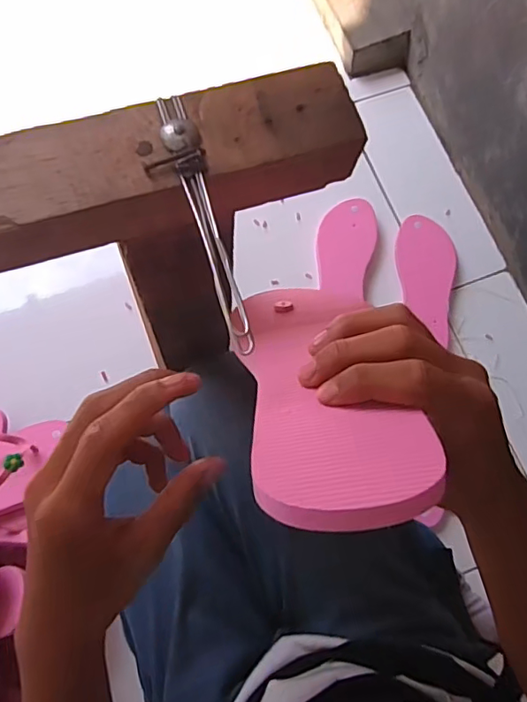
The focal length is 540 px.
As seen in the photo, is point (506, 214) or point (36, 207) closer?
point (36, 207)

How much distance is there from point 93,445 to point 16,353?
0.692 m

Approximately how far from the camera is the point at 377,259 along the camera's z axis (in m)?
0.876

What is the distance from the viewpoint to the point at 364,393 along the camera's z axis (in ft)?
0.777

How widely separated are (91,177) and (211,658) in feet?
1.357

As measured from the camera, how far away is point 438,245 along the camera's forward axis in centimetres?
86.8

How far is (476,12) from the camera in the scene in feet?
2.570

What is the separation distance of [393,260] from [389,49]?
1.331 feet

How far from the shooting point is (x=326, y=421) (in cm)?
23.4

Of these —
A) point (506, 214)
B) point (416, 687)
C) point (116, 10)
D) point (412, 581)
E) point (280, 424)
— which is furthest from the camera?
point (116, 10)

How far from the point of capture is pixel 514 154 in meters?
0.797

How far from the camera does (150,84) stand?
1.450 m

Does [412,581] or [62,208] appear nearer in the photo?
[62,208]

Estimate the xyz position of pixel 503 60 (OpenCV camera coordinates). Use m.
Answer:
(0.341, -0.413, 0.764)

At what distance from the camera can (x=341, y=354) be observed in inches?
9.93

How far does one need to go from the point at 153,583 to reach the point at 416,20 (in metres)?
0.955

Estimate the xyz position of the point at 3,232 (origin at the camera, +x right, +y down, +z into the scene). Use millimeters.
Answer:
(-126, -57, 261)

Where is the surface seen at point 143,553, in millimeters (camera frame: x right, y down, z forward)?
(-57, 96, 255)

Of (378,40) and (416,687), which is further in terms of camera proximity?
(378,40)

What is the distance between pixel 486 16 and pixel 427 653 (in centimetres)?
81.6

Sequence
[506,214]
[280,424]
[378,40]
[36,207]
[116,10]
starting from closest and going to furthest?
[280,424]
[36,207]
[506,214]
[378,40]
[116,10]

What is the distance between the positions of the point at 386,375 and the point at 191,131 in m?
0.162

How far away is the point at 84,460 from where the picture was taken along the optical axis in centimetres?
23.7
